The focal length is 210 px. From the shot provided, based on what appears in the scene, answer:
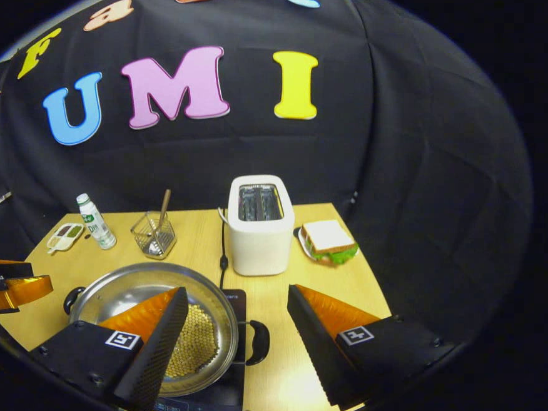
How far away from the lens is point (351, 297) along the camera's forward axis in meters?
0.37

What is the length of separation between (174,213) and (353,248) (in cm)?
58.8

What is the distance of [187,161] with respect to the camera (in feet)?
2.17

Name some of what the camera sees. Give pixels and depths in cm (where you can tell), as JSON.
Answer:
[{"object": "cooktop", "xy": [208, 408]}, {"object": "small plate", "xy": [306, 245], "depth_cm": 48.9}]

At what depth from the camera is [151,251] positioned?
441 millimetres

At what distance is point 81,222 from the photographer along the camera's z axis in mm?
546

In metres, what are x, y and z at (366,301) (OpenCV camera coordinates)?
(0.209, 0.227, 0.354)

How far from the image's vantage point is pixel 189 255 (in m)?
0.48

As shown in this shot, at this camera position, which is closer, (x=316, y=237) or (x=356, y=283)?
(x=356, y=283)

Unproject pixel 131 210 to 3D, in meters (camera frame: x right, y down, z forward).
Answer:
(-0.624, 0.028, 0.728)

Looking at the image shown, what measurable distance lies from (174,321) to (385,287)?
1.03 metres

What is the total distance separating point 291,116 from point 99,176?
2.662 ft

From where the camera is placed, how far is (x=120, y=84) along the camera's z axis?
1.357 feet

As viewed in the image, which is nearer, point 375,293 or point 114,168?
point 375,293

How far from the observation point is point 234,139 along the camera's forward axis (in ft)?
2.15

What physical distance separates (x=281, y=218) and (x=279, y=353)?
0.28m

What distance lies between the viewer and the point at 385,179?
2.490 feet

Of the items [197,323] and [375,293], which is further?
[375,293]
